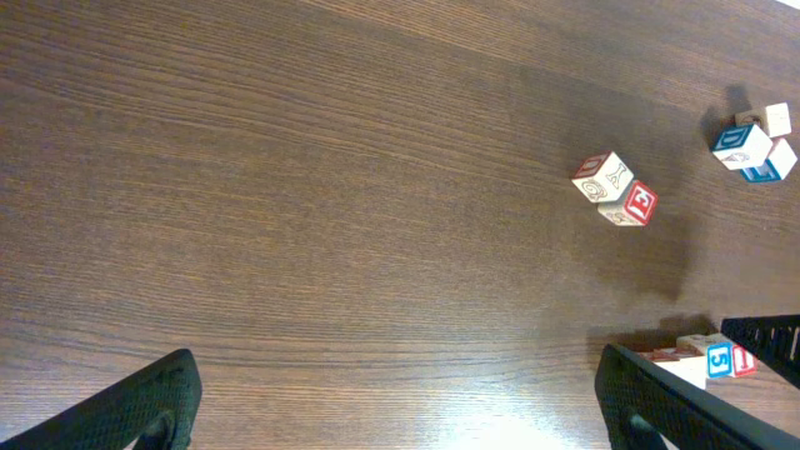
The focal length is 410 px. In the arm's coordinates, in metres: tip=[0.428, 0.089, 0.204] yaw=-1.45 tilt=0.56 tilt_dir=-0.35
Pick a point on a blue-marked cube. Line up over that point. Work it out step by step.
Blue-marked cube: at (743, 145)
Spot straight below the gripper: (322, 281)
Offset right in the image ≈ 0.391 m
Offset up in the image ≈ 0.124 m
Image right, in the arm's axes = (cos(yaw), sin(yaw)) = (cos(-1.45), sin(-1.45)) = (0.121, -0.993)
Image up, in the arm's axes = (-sin(yaw), cos(yaw)) = (0.993, 0.121)
Move = offset right * image right + offset up * image up = 0.391 * (0.121, -0.993) + 0.124 * (0.993, 0.121) = (0.170, -0.373) m
New position = tip + move = (0.428, 0.089) + (0.170, -0.373) = (0.598, -0.284) m
Length of the move = sqrt(0.170^2 + (-0.373)^2) = 0.410 m
Lined up before moving (within 0.02 m)? 0.410 >= 0.02, so no
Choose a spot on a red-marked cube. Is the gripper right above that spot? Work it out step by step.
Red-marked cube: at (629, 211)
Spot straight below the gripper: (322, 281)
Offset right in the image ≈ 0.255 m
Offset up in the image ≈ 0.057 m
Image right, in the arm's axes = (cos(yaw), sin(yaw)) = (cos(-1.45), sin(-1.45)) = (0.121, -0.993)
Image up, in the arm's axes = (-sin(yaw), cos(yaw)) = (0.993, 0.121)
Move = offset right * image right + offset up * image up = 0.255 * (0.121, -0.993) + 0.057 * (0.993, 0.121) = (0.087, -0.246) m
New position = tip + move = (0.428, 0.089) + (0.087, -0.246) = (0.515, -0.157) m
Length of the move = sqrt(0.087^2 + (-0.246)^2) = 0.261 m
Lined up (within 0.02 m)? 0.261 >= 0.02, so no
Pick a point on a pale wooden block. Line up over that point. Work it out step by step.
Pale wooden block: at (604, 175)
Spot straight below the gripper: (322, 281)
Offset right in the image ≈ 0.227 m
Offset up in the image ≈ 0.085 m
Image right, in the arm's axes = (cos(yaw), sin(yaw)) = (cos(-1.45), sin(-1.45)) = (0.121, -0.993)
Image up, in the arm's axes = (-sin(yaw), cos(yaw)) = (0.993, 0.121)
Move = offset right * image right + offset up * image up = 0.227 * (0.121, -0.993) + 0.085 * (0.993, 0.121) = (0.112, -0.215) m
New position = tip + move = (0.428, 0.089) + (0.112, -0.215) = (0.540, -0.126) m
Length of the move = sqrt(0.112^2 + (-0.215)^2) = 0.242 m
Lined up before moving (within 0.02 m)? 0.242 >= 0.02, so no
